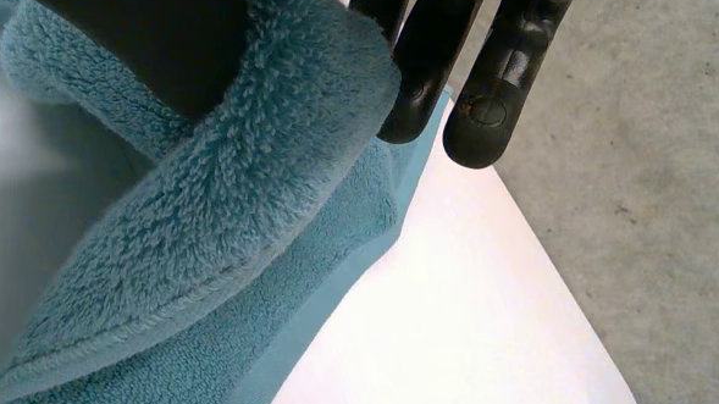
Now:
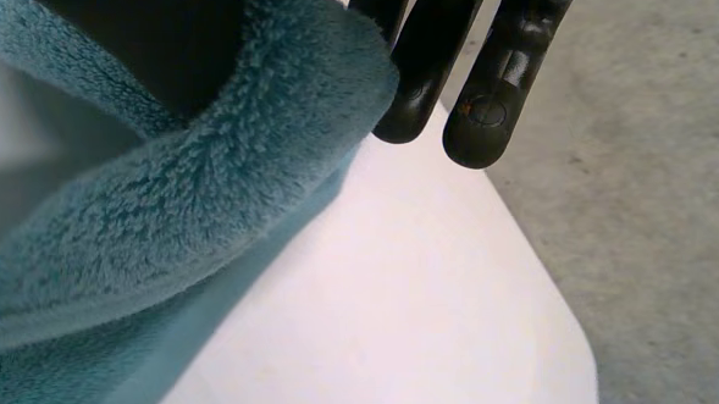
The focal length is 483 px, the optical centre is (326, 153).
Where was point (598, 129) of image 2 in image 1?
[647, 179]
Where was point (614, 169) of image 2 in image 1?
[664, 220]
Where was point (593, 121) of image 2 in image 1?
[642, 170]
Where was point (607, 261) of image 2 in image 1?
[657, 318]
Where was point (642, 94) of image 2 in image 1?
[694, 144]
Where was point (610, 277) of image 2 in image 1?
[661, 335]
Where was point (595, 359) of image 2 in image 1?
out of view
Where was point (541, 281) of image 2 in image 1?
[586, 335]
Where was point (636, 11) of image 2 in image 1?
[687, 60]
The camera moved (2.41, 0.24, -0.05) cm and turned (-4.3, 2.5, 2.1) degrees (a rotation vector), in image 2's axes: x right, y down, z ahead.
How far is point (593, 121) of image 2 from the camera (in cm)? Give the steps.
In image 1: (642, 170)
Lens distortion: small
Corrected for the turn = (642, 170) rotated by (4.3, -2.5, -2.1) degrees = (613, 123)
Shift in x = 613 - 593 = 20 px
Pixels from centre = 613 - 326 = 287 px
Depth = (focal length * move right - pixels from centre * move ahead) / shift = (483 * 2.41 - 287 * (-0.05)) / 20 = (1164.03 - (-14.35)) / 20 = 1178.38 / 20 = 58.9 cm
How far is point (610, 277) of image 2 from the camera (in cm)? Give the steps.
In image 1: (661, 335)
Lens distortion: small
Corrected for the turn = (661, 335) rotated by (4.3, -2.5, -2.1) degrees = (629, 279)
Shift in x = 629 - 610 = 19 px
Pixels from centre = 629 - 326 = 303 px
Depth = (focal length * move right - pixels from centre * move ahead) / shift = (483 * 2.41 - 303 * (-0.05)) / 19 = (1164.03 - (-15.15)) / 19 = 1179.18 / 19 = 62.1 cm
